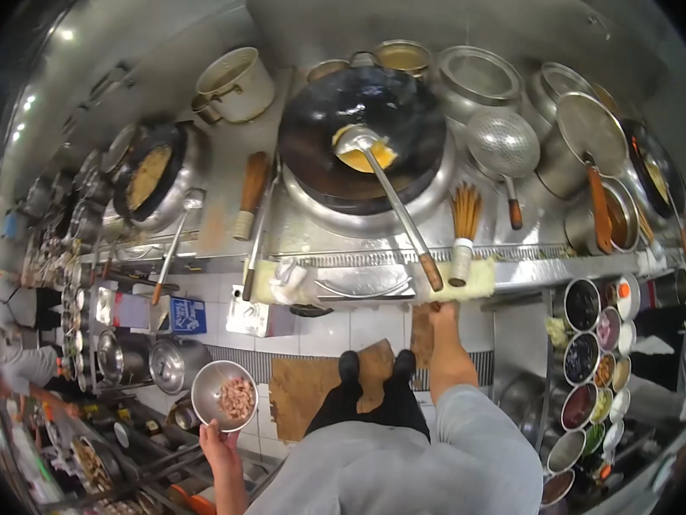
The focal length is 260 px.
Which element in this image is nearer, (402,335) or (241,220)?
(241,220)

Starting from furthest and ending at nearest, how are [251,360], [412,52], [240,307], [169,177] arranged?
[251,360] > [240,307] > [169,177] > [412,52]

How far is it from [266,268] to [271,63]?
98.9 centimetres

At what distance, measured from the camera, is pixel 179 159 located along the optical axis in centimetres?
92.2

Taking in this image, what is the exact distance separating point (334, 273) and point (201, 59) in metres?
1.298

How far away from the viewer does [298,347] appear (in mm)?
1552

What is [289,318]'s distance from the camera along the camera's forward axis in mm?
1451

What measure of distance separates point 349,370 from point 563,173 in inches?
55.42

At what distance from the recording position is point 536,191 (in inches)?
26.79

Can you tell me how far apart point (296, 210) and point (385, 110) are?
0.418 metres

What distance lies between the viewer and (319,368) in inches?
58.59

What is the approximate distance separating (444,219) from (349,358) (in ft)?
3.392

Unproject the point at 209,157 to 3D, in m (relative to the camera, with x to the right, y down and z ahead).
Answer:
(-0.600, -0.448, 1.014)

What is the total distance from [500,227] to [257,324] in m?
1.144

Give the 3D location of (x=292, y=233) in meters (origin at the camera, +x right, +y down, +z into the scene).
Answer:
(-0.160, -0.076, 0.824)

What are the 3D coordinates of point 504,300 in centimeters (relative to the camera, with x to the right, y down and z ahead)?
(73.1, 19.3, 101.9)

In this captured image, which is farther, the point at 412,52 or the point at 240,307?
the point at 240,307

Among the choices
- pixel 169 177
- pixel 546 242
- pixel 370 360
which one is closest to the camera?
pixel 546 242

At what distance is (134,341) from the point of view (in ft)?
5.441

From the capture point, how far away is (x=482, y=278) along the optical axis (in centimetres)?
62.6

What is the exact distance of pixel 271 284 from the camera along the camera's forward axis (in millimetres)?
688

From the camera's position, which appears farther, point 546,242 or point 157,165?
point 157,165

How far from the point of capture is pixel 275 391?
1530 millimetres
